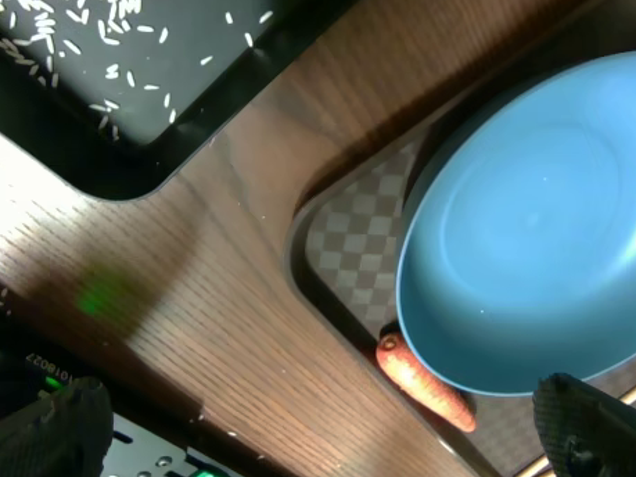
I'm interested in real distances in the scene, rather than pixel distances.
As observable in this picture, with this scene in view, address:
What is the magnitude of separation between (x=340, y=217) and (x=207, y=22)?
11.7cm

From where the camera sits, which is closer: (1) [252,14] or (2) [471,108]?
(1) [252,14]

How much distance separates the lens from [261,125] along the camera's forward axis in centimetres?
22.2

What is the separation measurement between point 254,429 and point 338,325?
0.116 meters

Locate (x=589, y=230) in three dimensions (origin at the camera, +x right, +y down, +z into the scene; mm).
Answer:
(172, -5, 282)

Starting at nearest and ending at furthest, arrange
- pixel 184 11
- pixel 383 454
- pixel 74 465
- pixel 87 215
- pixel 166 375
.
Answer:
pixel 74 465, pixel 184 11, pixel 87 215, pixel 166 375, pixel 383 454

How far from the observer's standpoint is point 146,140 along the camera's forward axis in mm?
214

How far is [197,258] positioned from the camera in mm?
253

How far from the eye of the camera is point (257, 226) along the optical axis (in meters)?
0.250

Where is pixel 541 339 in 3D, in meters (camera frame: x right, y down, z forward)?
(0.149, 0.067, 0.299)

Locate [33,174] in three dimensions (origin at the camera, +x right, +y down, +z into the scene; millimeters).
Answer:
(-138, -31, 217)

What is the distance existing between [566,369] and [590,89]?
17.1 cm

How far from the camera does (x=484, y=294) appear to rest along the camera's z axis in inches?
11.64

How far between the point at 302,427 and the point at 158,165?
0.232 metres

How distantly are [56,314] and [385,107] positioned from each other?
0.217 m

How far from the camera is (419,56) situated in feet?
0.715

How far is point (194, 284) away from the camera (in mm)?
262

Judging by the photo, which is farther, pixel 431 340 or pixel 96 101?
pixel 431 340

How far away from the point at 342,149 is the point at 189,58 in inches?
3.36

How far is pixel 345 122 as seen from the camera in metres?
0.228

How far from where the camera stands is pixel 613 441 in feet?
0.224

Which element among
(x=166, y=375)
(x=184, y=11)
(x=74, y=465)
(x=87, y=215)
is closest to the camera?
(x=74, y=465)

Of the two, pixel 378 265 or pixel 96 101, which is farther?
pixel 378 265
